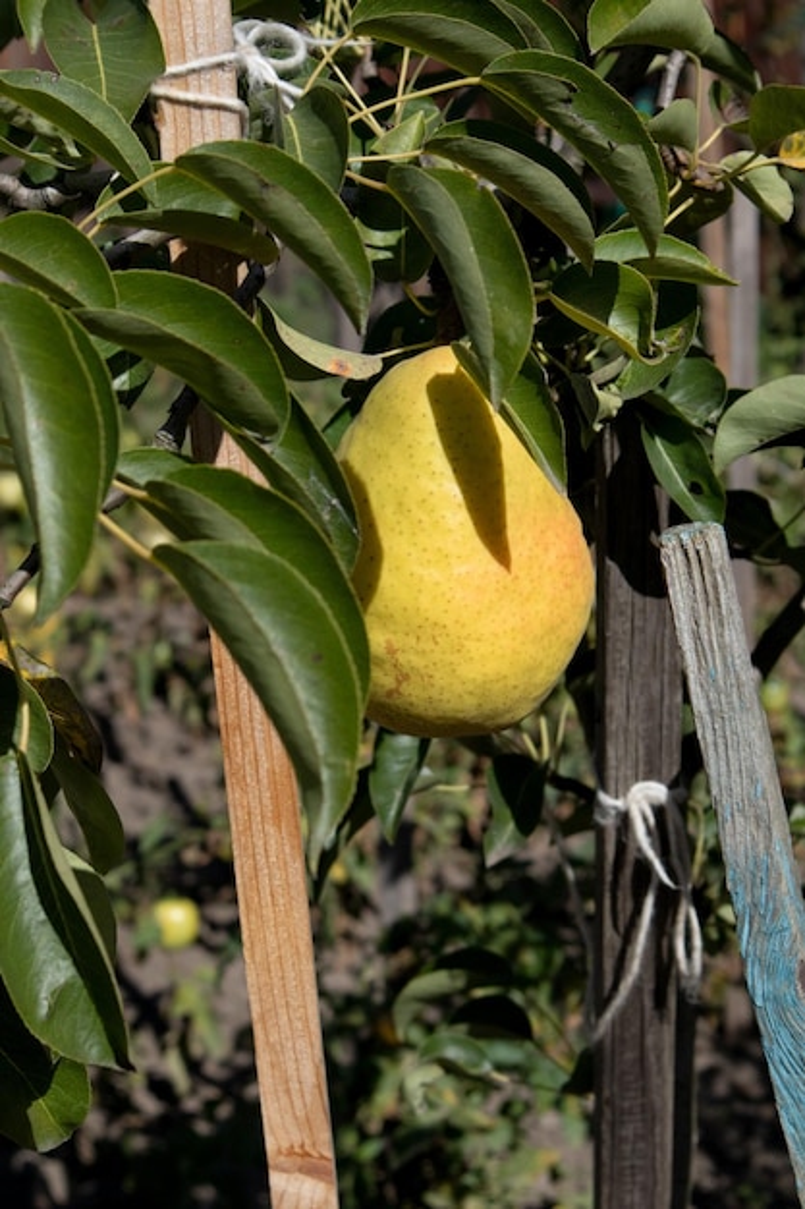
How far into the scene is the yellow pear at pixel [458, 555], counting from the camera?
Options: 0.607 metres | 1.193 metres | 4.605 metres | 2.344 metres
0.607 metres

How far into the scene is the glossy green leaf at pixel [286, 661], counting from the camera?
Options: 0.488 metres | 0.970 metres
0.488 metres

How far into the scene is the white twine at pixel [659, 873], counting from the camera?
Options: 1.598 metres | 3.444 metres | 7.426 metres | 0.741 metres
0.741 metres

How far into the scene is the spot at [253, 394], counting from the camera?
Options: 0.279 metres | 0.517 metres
0.517 metres

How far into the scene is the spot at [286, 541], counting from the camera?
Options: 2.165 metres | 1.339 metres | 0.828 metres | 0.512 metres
0.512 metres

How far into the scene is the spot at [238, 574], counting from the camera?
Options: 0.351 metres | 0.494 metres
0.494 metres

